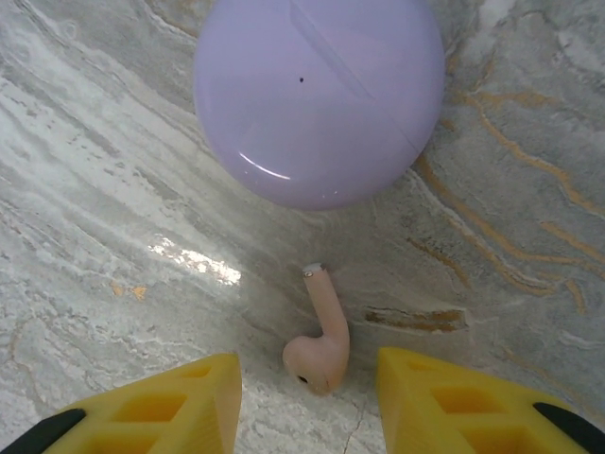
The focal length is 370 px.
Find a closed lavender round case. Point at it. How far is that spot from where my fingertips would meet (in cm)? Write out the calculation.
Where the fingertips would meet: pixel (308, 366), depth ≈ 9.4 cm
Closed lavender round case: pixel (319, 99), depth ≈ 6.5 cm
Forward = object depth − fingertip depth = 6.5 − 9.4 = -2.9 cm
Right of the fingertips ≈ 0.2 cm
Down from the fingertips ≈ -5.8 cm
Distance = √(forward² + right² + down²) = √((-2.9)² + 0.2² + (-5.8)²) = 6.5 cm
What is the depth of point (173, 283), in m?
0.10
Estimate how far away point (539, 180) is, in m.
0.08
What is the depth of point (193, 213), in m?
0.10
